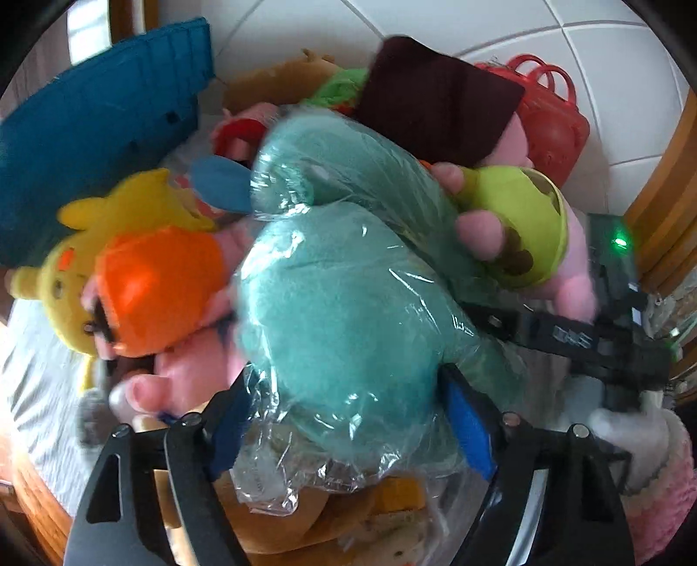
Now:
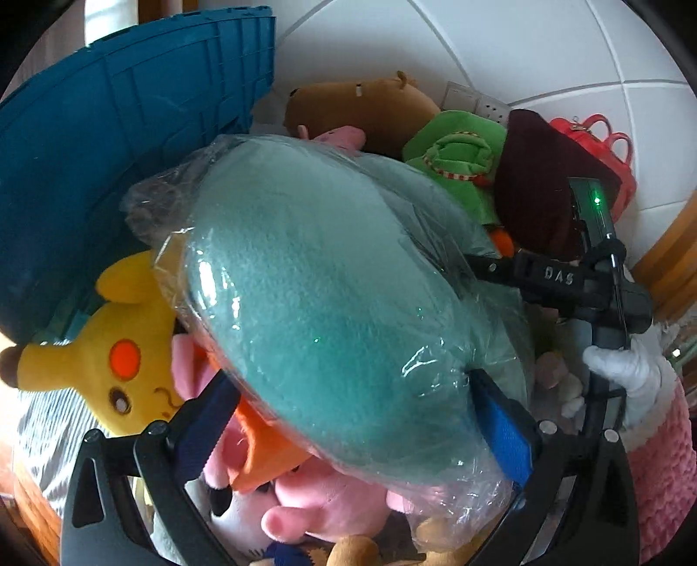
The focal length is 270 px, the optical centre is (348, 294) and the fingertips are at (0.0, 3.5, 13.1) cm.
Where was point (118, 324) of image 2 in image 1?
[69, 241]
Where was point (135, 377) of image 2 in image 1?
[68, 269]
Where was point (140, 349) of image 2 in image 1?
[75, 251]
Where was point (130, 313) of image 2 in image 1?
[79, 234]
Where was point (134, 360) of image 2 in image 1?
[69, 258]
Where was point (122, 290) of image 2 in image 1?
[76, 219]
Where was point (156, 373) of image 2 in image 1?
[84, 266]
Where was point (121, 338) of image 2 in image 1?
[67, 248]
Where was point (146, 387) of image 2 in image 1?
[73, 273]
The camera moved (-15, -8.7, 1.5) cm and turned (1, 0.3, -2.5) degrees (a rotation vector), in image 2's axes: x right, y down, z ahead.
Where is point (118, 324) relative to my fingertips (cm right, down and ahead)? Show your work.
Same point in image 1: (69, 241)
Lens distortion: too large to triangulate
Estimated depth ≈ 12.7 cm
Right of the camera ≈ -15.0 cm
Down from the camera ≈ 2.0 cm
From the fingertips = (right, down, depth) − fingertips = (-15.0, 2.0, 12.7) − (0.0, 3.5, 13.1) = (-15.0, -1.5, -0.4) cm
Between the fingers? no
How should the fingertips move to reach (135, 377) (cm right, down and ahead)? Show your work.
Same point in image 1: (68, 269)
Lens distortion: too large to triangulate
Estimated depth ≈ 12.2 cm
Right of the camera ≈ -13.2 cm
Down from the camera ≈ 5.2 cm
From the fingertips = (right, down, depth) − fingertips = (-13.2, 5.2, 12.2) − (0.0, 3.5, 13.1) = (-13.2, 1.7, -0.9) cm
Between the fingers? no
